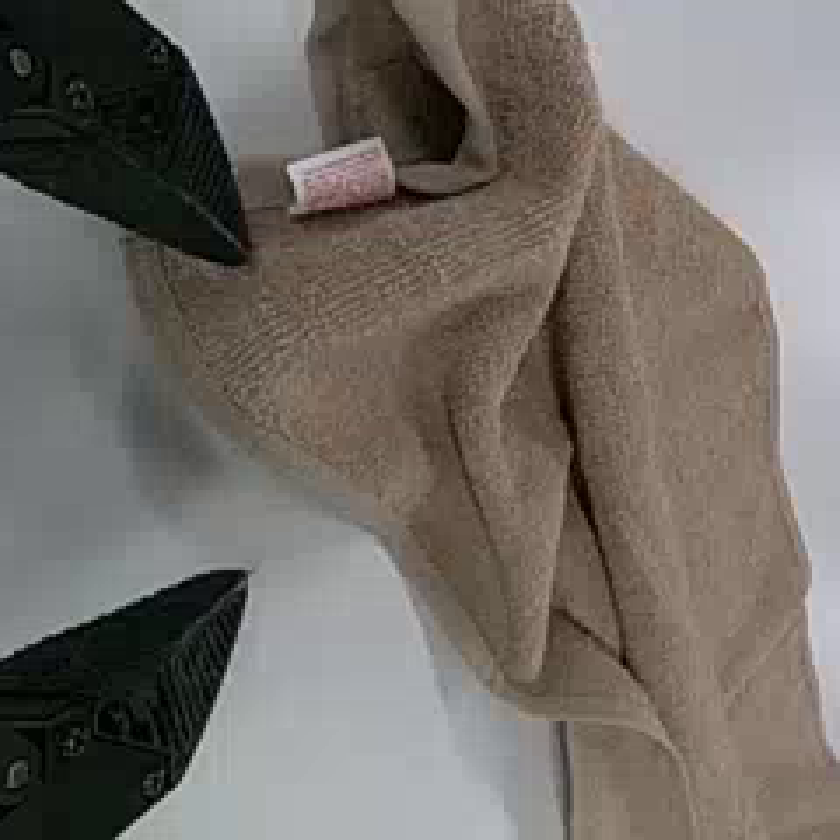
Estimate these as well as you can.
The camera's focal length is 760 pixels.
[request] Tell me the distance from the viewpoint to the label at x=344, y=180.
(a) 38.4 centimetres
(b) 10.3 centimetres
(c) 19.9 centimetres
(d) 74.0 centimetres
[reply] c
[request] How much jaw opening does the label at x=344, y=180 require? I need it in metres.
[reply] 0.015 metres.
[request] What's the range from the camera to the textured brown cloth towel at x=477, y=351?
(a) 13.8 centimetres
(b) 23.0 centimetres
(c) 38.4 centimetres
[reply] b
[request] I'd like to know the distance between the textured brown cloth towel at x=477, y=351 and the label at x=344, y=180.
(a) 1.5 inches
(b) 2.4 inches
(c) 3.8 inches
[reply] b
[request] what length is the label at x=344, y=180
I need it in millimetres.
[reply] 27 millimetres.
